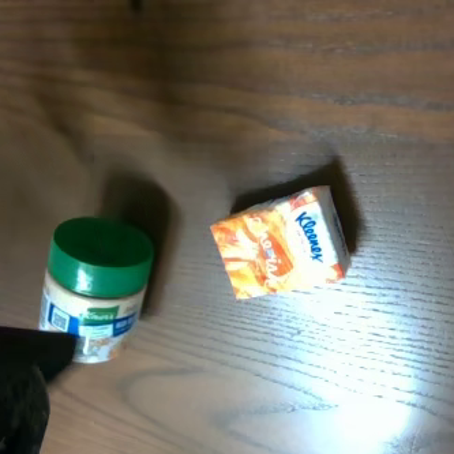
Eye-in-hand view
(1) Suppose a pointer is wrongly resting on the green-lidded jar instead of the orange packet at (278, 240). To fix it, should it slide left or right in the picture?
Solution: right
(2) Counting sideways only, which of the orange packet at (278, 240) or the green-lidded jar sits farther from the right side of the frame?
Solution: the green-lidded jar
